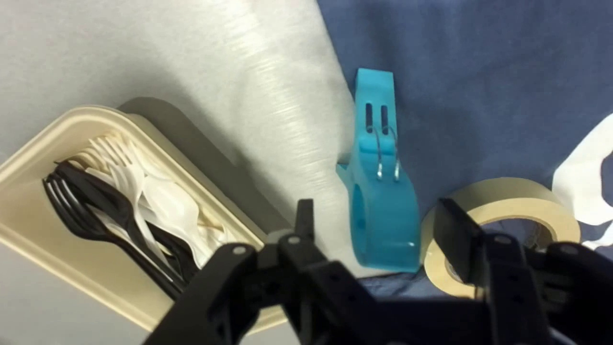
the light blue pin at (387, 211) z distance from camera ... 154 mm
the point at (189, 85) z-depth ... 232 mm
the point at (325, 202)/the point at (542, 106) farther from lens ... the point at (325, 202)
